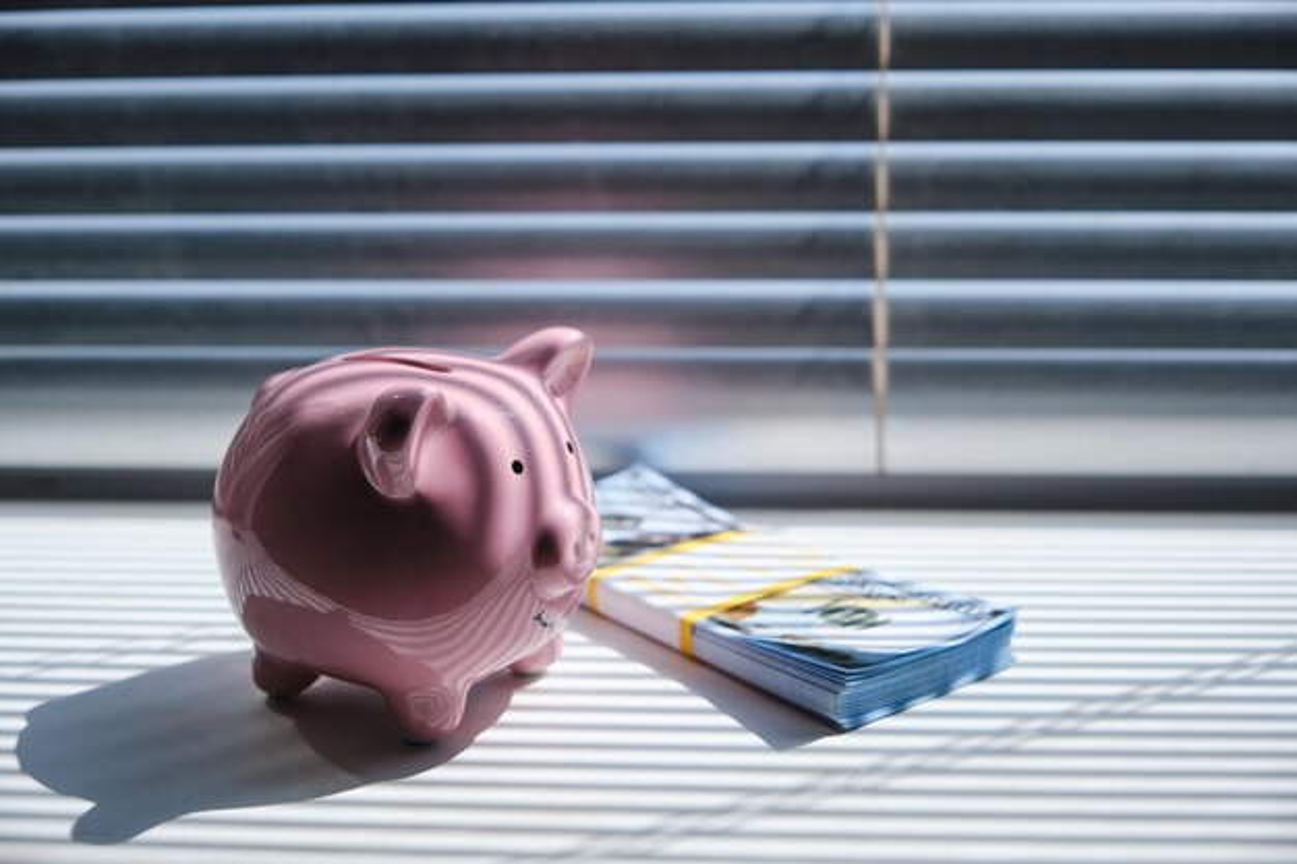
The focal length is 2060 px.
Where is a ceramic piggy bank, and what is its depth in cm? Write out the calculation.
Position in the image: (409, 523)
Edges: (255, 639), (591, 353)
Apparent size = sqrt((591 - 255)^2 + (639 - 353)^2) = 441 px
True size ≈ 12.3 cm
Distance from the camera = focal length * true size / apparent size = 2060 * 12.3 / 441 = 57.5 cm
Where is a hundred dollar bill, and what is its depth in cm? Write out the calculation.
Position in the image: (856, 618)
Edges: (701, 622), (1001, 612)
Apparent size = sqrt((1001 - 701)^2 + (622 - 612)^2) = 300 px
True size ≈ 9.2 cm
Distance from the camera = focal length * true size / apparent size = 2060 * 9.2 / 300 = 63.2 cm
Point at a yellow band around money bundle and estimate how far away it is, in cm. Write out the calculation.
Position in the image: (709, 608)
Edges: (587, 585), (854, 568)
Apparent size = sqrt((854 - 587)^2 + (585 - 568)^2) = 268 px
True size ≈ 8.4 cm
Distance from the camera = focal length * true size / apparent size = 2060 * 8.4 / 268 = 64.6 cm
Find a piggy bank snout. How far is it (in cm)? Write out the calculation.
Position in the image: (566, 541)
Edges: (558, 572), (579, 502)
Apparent size = sqrt((579 - 558)^2 + (572 - 502)^2) = 73 px
True size ≈ 2.1 cm
Distance from the camera = focal length * true size / apparent size = 2060 * 2.1 / 73 = 59.3 cm
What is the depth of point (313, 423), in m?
0.578
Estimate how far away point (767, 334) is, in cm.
81.5
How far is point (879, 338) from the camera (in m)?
0.815
